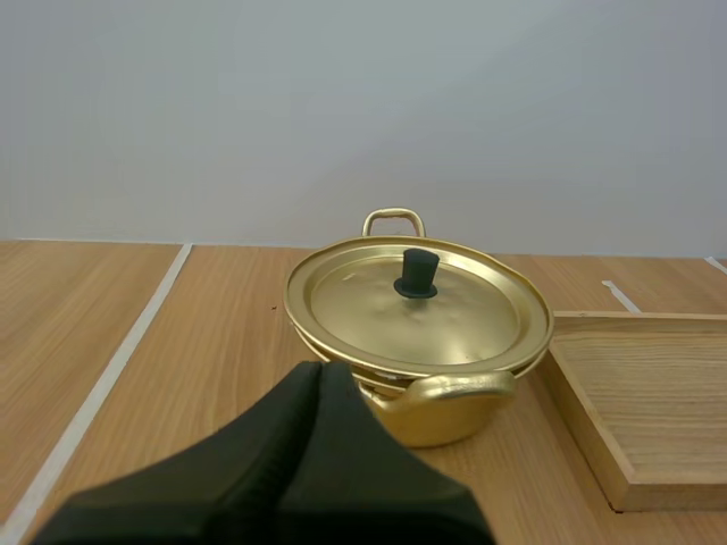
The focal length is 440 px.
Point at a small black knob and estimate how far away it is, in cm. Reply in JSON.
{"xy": [417, 274], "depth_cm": 27.0}
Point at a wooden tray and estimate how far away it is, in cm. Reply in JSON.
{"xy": [591, 420], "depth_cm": 26.8}
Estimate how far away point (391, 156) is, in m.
0.44
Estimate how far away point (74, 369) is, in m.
0.31
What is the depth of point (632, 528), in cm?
23.5
